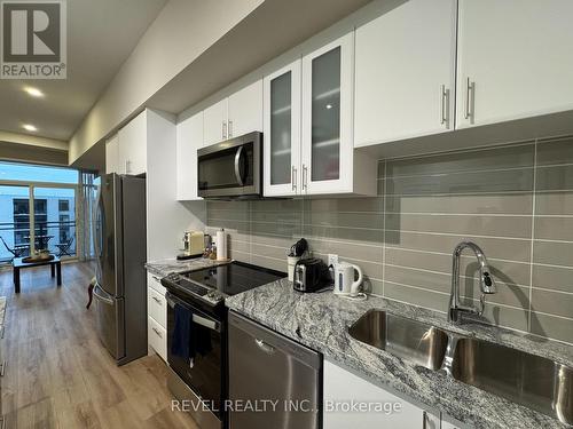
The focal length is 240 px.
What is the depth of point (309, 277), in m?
1.404
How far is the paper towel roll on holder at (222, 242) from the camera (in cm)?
223.6
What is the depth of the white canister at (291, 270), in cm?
157.2
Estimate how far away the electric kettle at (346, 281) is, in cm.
134.7
